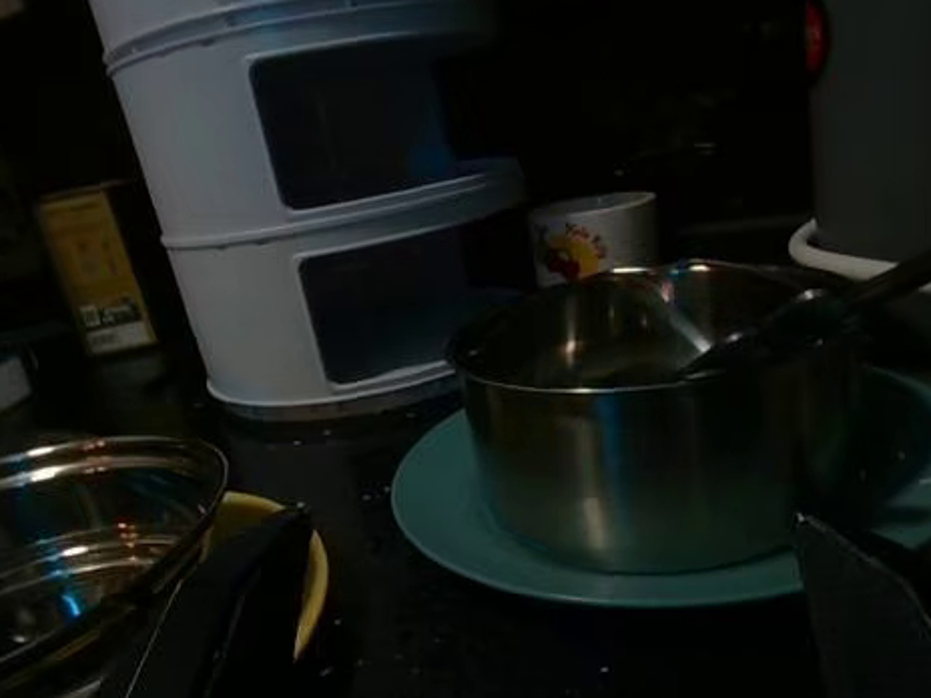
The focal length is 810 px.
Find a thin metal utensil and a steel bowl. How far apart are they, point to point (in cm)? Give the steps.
Thin metal utensil: pixel (817, 313), depth ≈ 25.0 cm
Steel bowl: pixel (627, 468), depth ≈ 24.8 cm
Offset in the image plane ≈ 7.6 cm
Depth offset = 25.0 - 24.8 = 0.2 cm
Distance = √(offset in the image plane² + depth offset²) = √(7.6² + 0.2²) = 7.6 cm
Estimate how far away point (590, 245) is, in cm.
51.2
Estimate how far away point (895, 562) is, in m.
0.086
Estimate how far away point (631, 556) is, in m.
0.260
